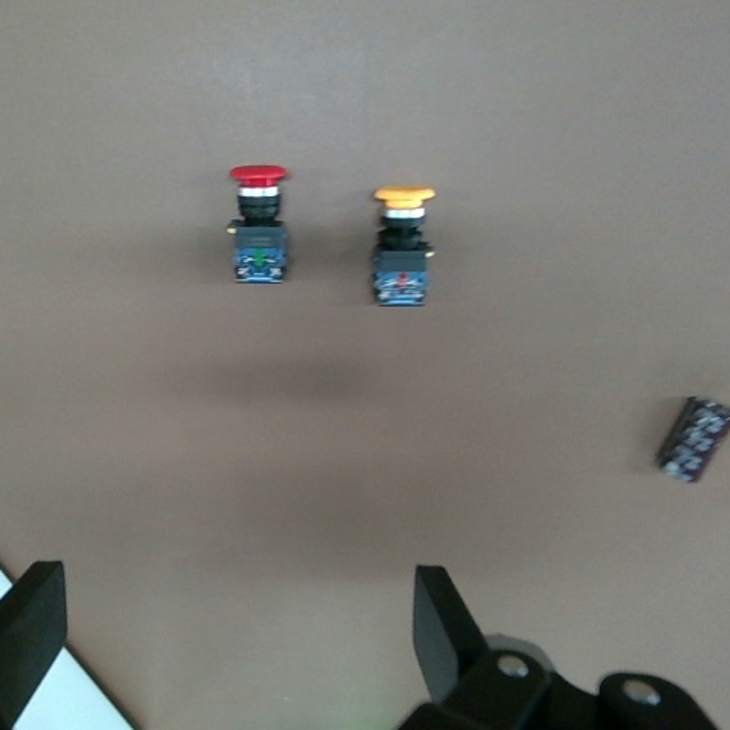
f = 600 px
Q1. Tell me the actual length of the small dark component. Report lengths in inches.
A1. About 2.6 inches

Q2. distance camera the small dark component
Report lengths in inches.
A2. About 17.6 inches

